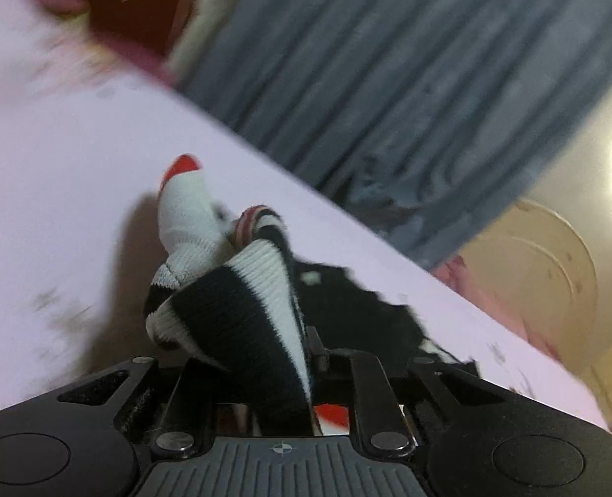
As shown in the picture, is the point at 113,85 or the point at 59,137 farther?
the point at 113,85

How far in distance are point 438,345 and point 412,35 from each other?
1291mm

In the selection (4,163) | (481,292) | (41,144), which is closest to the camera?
(4,163)

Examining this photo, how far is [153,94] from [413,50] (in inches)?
47.53

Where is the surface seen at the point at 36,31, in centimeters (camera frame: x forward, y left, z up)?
(31.8, 34.9, 28.9)

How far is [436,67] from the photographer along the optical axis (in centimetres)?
126.1

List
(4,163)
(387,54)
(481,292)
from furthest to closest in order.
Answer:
(481,292) → (387,54) → (4,163)

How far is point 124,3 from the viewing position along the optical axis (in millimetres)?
1172

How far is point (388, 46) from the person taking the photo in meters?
1.26

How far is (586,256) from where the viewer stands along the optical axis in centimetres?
168.3

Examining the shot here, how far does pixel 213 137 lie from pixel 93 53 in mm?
216

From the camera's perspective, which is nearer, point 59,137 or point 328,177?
point 59,137

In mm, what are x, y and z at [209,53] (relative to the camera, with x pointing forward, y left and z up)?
(1284, 375, 786)

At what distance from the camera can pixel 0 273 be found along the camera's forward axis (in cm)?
13.7

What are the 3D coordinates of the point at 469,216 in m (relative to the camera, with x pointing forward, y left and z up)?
(1.476, -0.713, 0.138)

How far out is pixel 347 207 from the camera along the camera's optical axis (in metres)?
1.52

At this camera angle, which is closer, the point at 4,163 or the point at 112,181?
the point at 4,163

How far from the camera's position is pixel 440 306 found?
1.629 ft

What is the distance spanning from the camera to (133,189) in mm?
261

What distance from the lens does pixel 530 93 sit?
1240 millimetres

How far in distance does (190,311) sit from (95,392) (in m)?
0.03

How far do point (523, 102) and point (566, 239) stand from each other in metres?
0.85

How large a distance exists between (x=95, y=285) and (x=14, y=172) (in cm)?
10.6
